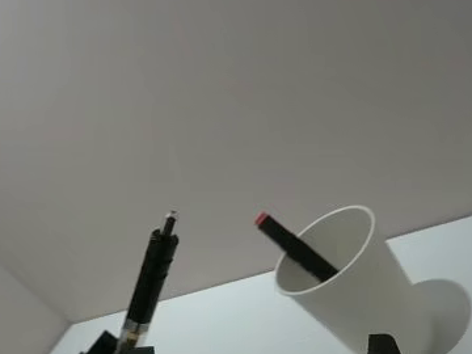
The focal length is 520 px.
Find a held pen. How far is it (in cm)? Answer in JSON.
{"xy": [150, 274], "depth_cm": 21.7}
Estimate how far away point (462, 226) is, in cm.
48.0
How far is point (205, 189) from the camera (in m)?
0.600
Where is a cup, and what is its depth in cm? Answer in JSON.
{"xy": [352, 283], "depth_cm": 34.7}
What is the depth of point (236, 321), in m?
0.617
